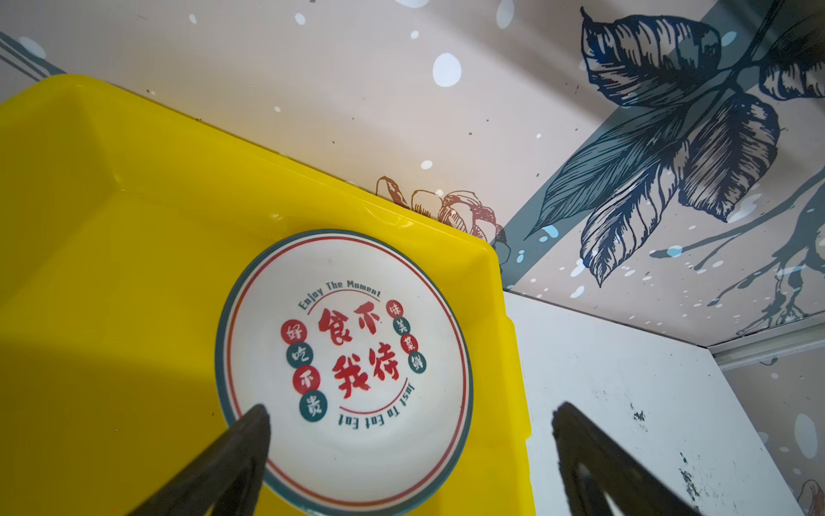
**If the image were flipped top to bottom before planning, on which side, left or right, would the yellow plastic bin located at <144, 203> appear?**
left

**Measuring x from the photo's centre, increasing to the left, is the yellow plastic bin located at <144, 203>'s horizontal error positive or negative?**
positive

